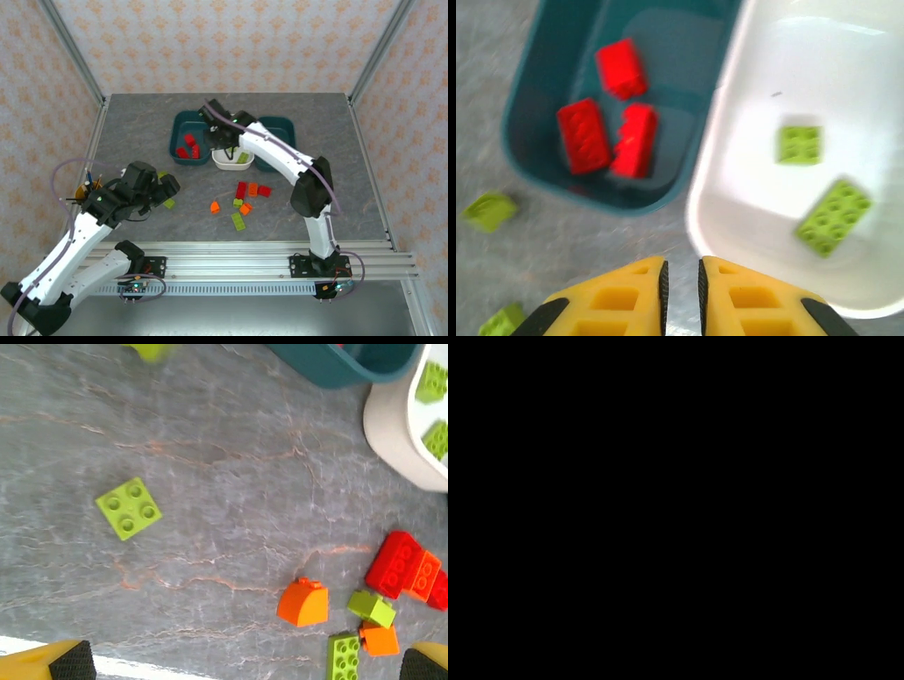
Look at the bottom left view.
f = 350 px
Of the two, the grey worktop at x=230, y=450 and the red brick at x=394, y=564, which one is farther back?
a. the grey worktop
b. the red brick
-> b. the red brick
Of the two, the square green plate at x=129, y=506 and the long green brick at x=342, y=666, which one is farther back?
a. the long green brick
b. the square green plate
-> a. the long green brick
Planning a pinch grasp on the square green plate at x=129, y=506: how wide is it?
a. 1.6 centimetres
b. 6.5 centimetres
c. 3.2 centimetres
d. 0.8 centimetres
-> c. 3.2 centimetres
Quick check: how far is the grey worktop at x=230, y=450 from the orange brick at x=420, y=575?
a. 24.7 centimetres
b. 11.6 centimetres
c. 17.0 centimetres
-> a. 24.7 centimetres
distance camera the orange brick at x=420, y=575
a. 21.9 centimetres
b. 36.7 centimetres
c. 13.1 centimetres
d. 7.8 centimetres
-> b. 36.7 centimetres
